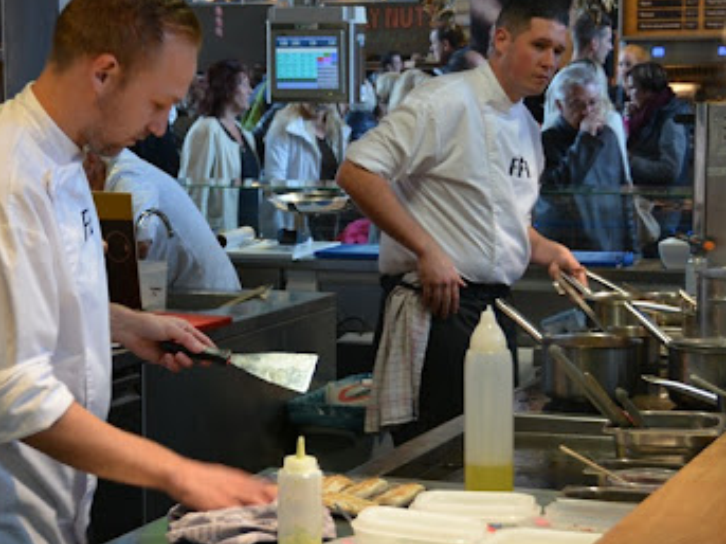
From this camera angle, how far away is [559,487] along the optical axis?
10.1ft

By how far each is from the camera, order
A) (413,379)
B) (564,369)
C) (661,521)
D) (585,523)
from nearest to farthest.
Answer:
(661,521) < (585,523) < (564,369) < (413,379)

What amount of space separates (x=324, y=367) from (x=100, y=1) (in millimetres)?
3912

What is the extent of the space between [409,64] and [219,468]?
10.8 meters

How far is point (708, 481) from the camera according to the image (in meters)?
2.40

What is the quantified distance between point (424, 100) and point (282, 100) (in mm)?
3082

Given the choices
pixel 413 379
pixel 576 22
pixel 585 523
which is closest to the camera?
pixel 585 523

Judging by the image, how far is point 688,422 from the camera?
3.39 metres

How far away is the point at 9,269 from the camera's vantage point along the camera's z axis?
8.40ft

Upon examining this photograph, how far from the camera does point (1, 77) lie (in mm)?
5578

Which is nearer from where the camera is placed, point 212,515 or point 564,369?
point 212,515

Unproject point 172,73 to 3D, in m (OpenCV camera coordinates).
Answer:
(-0.32, -0.34, 2.78)

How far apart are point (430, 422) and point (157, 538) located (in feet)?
8.02

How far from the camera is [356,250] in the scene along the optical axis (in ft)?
27.5

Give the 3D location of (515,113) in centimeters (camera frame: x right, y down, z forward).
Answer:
(48, -50, 522)

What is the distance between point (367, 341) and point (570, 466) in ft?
14.8

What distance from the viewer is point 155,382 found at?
17.2ft

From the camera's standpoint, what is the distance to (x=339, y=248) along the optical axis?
855cm

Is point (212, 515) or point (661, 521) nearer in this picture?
point (661, 521)

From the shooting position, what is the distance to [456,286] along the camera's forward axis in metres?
4.93

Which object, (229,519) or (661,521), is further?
(229,519)

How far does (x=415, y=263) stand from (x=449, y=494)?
7.66 ft

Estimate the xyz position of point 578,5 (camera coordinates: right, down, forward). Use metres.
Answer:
(1.15, -1.42, 8.85)
